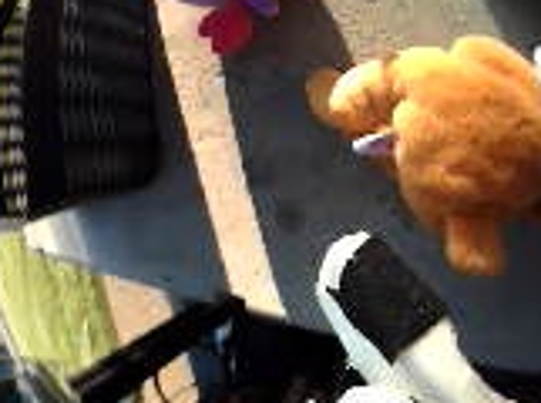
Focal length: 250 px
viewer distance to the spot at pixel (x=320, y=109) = 15 cm
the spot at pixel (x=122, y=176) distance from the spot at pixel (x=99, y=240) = 21 cm
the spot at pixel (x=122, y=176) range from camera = 22 cm
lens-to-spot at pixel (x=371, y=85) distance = 11 cm
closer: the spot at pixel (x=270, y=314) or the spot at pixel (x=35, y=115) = The spot at pixel (x=35, y=115)
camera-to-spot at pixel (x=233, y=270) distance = 25 cm
